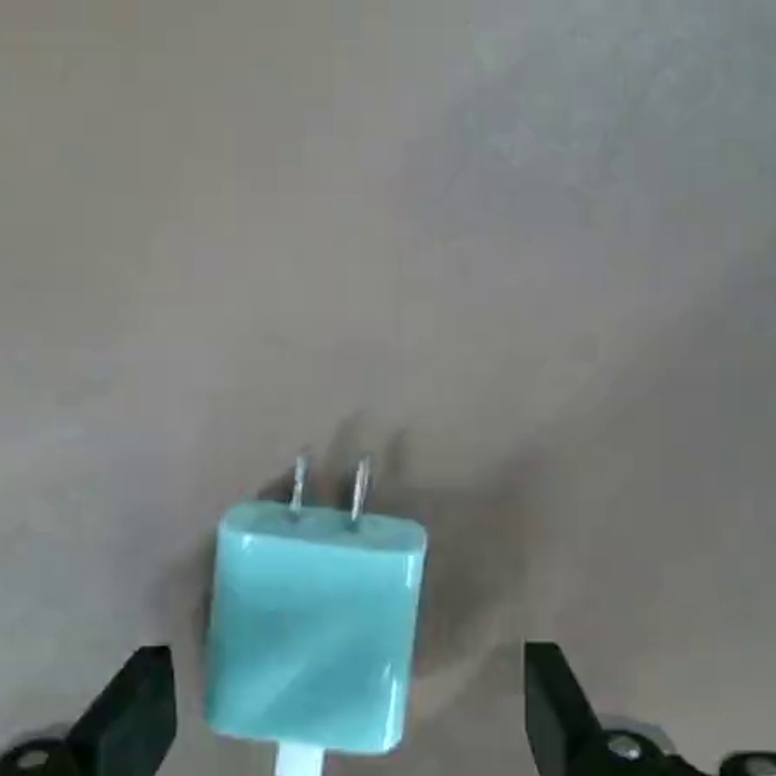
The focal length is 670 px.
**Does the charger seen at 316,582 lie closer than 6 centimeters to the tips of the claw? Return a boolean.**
True

